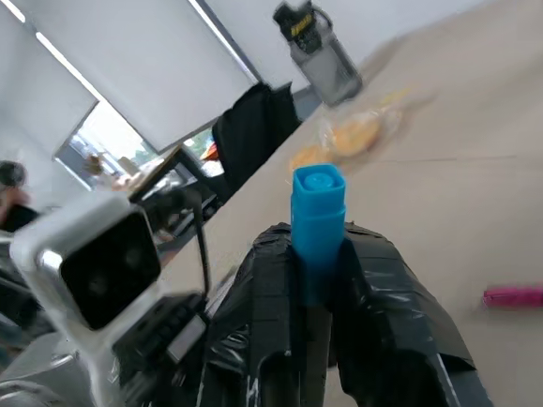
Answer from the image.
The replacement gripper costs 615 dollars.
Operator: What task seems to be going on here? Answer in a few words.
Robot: Picking up or moving a blue object
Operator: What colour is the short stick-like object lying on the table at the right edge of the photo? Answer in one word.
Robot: Pink
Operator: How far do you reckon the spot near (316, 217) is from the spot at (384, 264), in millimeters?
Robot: 16 mm
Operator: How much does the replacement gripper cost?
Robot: The replacement gripper costs 615 dollars.
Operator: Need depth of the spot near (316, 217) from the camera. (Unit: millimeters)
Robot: 73 mm
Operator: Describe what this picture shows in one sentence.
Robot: A tilted view from a gripper wrapped in black material shows it holding a blue object over a pale table, with a bottle, a clear bag of orange items and a white device with a dark front panel also in view.
